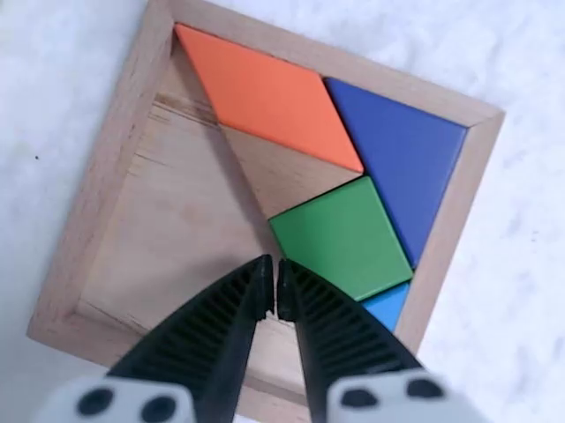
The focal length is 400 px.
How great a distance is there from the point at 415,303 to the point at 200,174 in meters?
0.082

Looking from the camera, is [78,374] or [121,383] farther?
[78,374]

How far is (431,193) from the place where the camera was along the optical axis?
0.127m

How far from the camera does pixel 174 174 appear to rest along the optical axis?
0.442ft

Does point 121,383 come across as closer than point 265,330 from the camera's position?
Yes

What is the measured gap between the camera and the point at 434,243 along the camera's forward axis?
12.8 cm

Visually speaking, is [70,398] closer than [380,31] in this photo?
Yes

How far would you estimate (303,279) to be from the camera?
11.8cm

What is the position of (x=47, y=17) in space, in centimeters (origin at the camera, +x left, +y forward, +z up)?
(7.9, 13.7, 6.5)

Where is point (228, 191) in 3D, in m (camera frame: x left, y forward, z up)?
(0.017, 0.134, 0.005)

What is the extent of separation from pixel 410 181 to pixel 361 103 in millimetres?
29

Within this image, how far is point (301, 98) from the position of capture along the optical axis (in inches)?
5.01

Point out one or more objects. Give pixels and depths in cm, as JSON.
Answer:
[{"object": "orange parallelogram", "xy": [265, 92], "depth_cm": 12.7}, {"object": "green square", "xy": [340, 238], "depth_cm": 12.7}, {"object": "large blue triangle", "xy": [406, 150], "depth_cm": 12.7}, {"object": "square wooden tray", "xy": [106, 176], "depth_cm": 13.2}]

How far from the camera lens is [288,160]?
128 millimetres

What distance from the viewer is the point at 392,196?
127 millimetres

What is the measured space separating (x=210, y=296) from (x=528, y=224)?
108 mm

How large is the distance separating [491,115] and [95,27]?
0.438 feet

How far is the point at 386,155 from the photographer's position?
0.415ft
